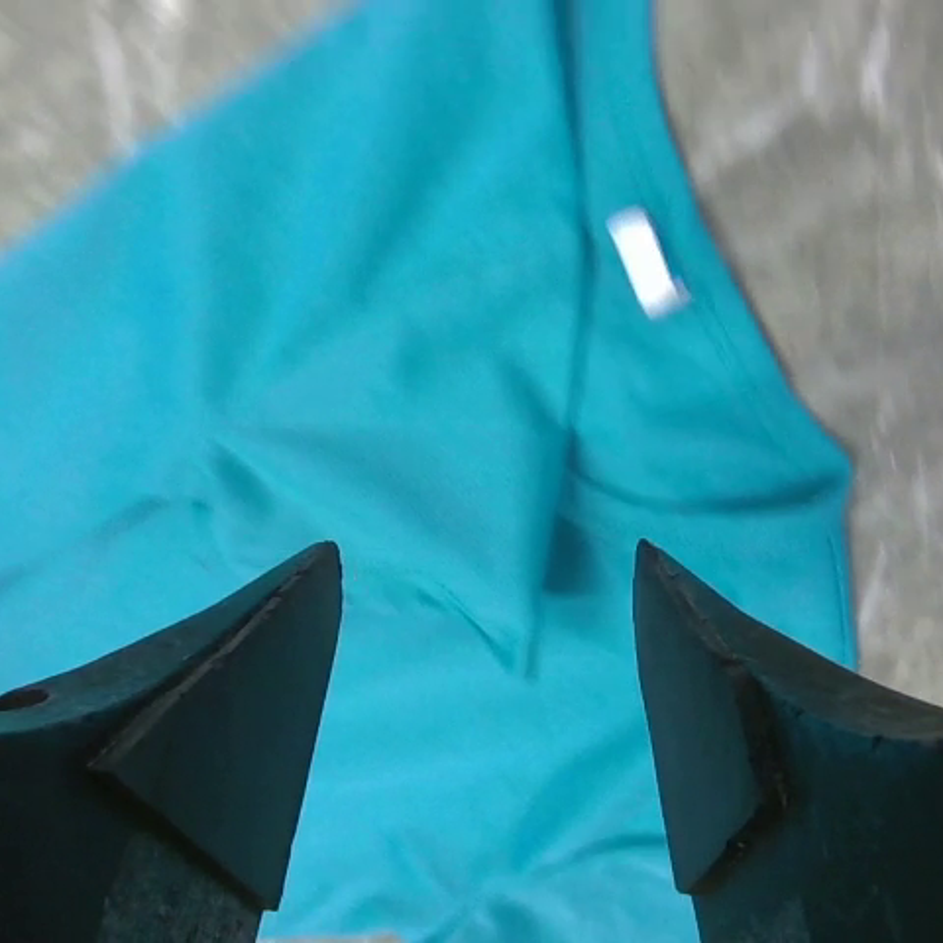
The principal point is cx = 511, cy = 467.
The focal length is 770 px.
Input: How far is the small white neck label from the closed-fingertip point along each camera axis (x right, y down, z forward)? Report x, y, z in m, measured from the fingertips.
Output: (0.048, -0.069, 0.075)
